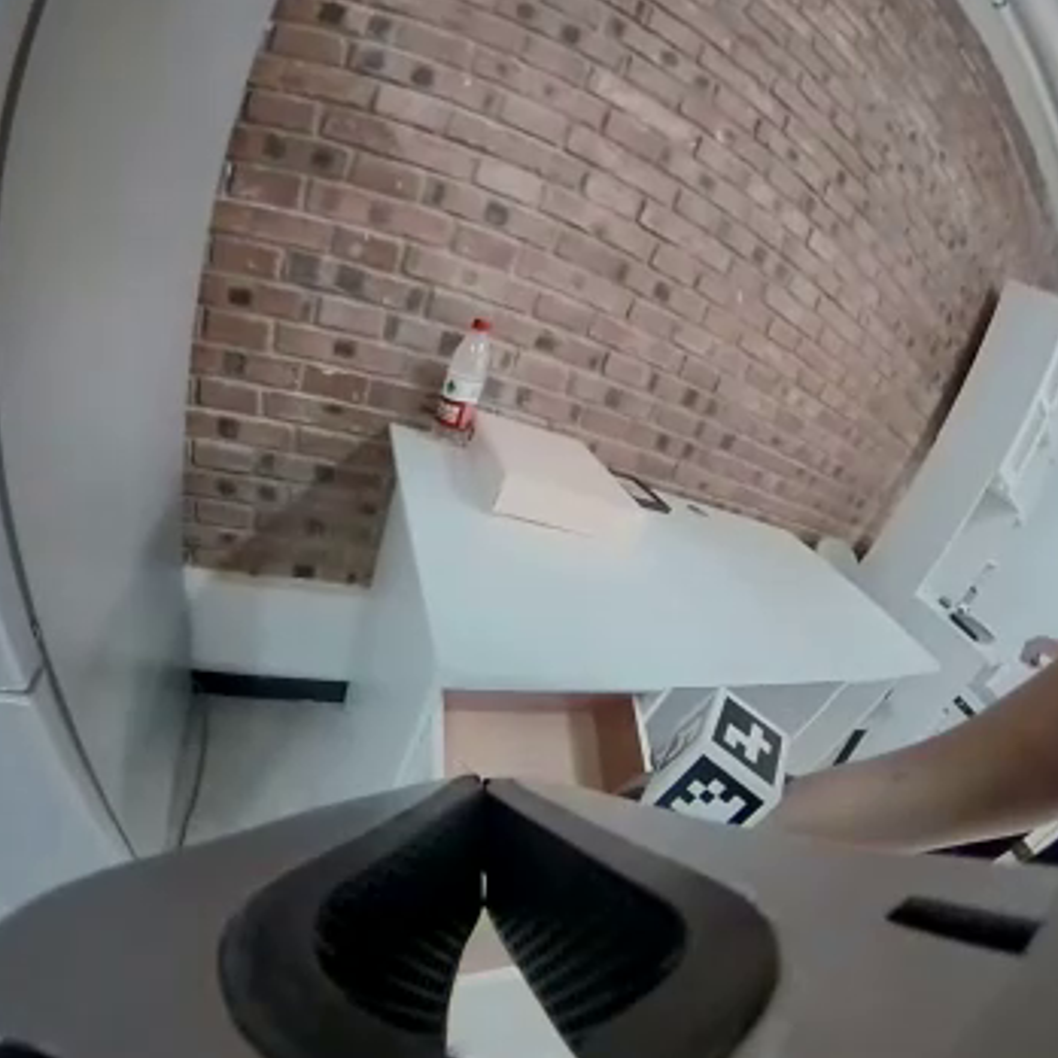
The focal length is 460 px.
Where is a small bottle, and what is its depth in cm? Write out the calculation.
Pixel: (469, 369)
Opposite edges: (452, 431), (480, 319)
Size in pixels = √((480 − 452)² + (431 − 319)²) = 115 px
True size ≈ 20.0 cm
Distance = focal length × true size ÷ size in pixels = 460 × 20.0 ÷ 115 = 80.0 cm
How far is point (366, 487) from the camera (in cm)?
90.1
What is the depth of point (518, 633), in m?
0.443
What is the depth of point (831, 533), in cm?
140.3
